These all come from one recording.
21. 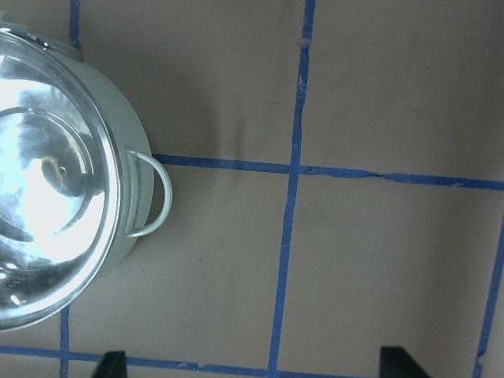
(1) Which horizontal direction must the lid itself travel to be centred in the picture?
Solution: right
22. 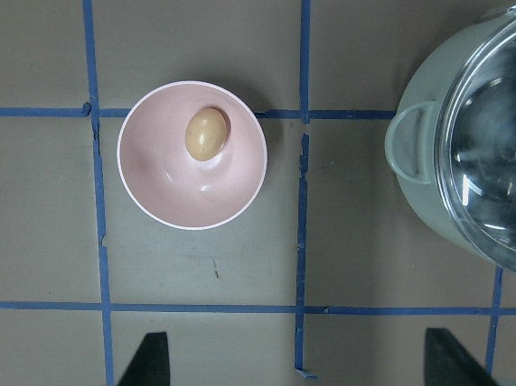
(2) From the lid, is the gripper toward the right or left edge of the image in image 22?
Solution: left
